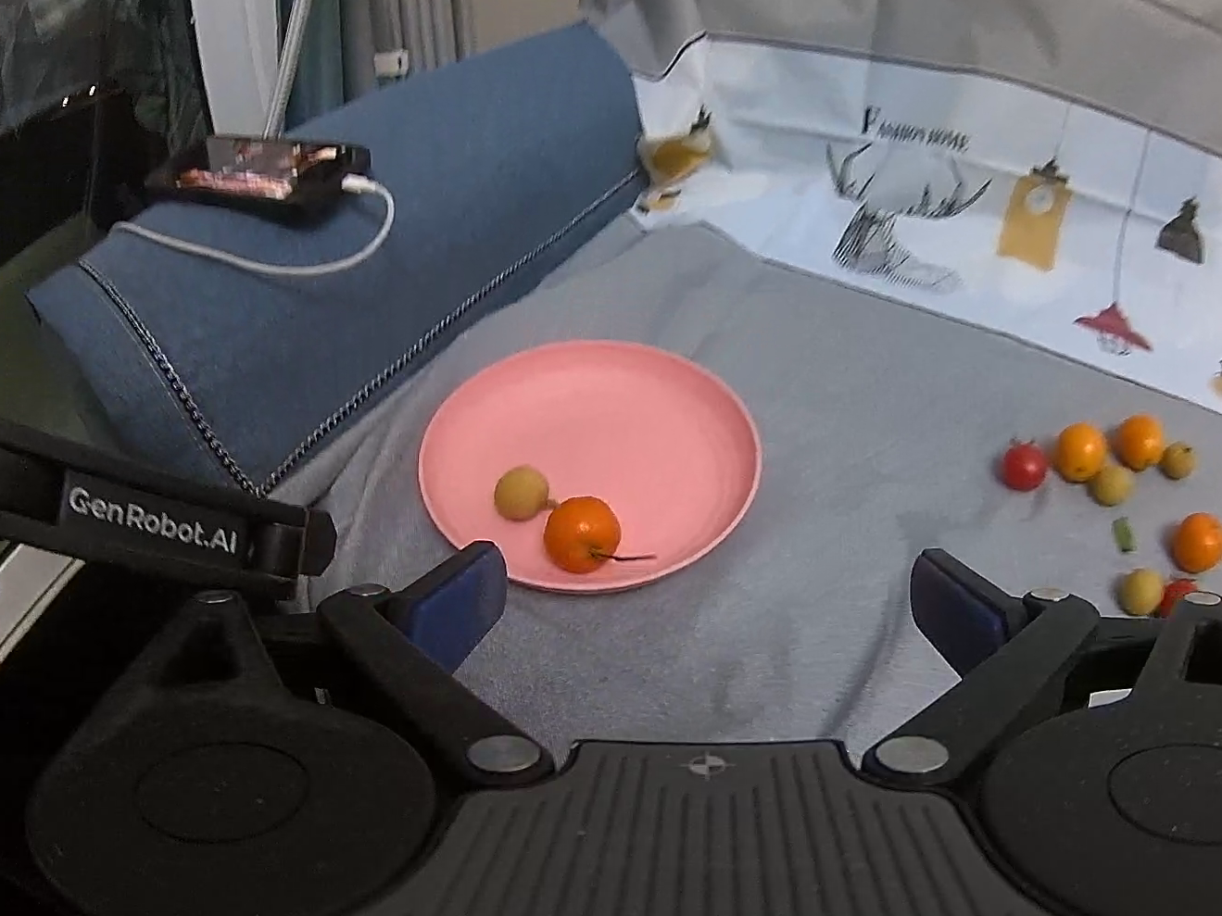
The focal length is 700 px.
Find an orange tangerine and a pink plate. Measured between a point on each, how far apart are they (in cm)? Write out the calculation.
Orange tangerine: at (580, 533), depth ≈ 34.0 cm
Pink plate: at (624, 391), depth ≈ 45.4 cm
Gap in the image plane ≈ 7.2 cm
Depth gap = 45.4 - 34.0 = 11.4 cm
Total distance = √(gap in the image plane² + depth gap²) = √(7.2² + 11.4²) = 13.5 cm
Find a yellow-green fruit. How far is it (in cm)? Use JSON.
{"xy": [520, 491], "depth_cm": 36.8}
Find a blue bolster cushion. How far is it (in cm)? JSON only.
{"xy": [365, 289], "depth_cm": 37.8}
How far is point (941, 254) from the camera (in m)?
0.631
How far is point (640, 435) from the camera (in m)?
0.428
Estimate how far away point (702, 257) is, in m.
0.596
